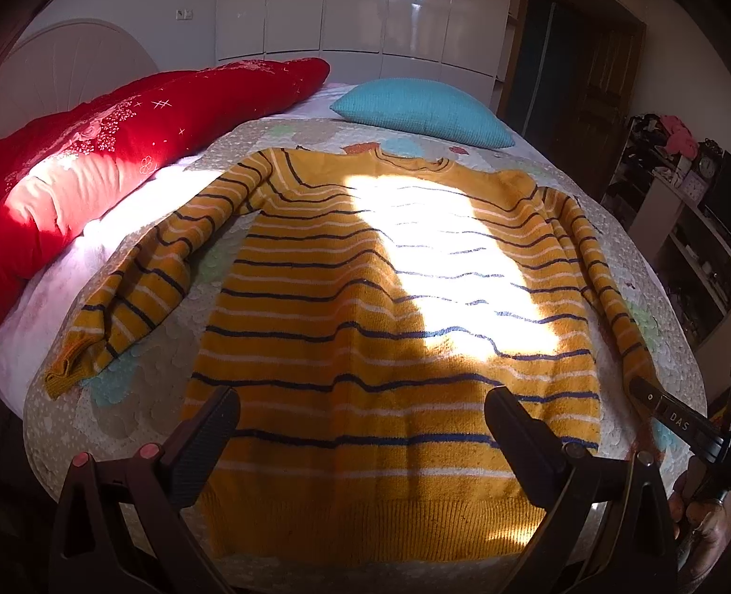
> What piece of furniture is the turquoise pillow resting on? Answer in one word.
Bed
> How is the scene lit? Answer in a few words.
Bright sunlight patches, dim surroundings
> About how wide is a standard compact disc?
A standard compact disc is about 12 centimetres across.
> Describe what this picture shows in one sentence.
A mustard-yellow sweater with dark and light stripes is spread out on a bed, with a red quilted bundle and a turquoise pillow behind it and dark gripper jaws in the foreground.
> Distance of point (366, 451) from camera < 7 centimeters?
Nope.
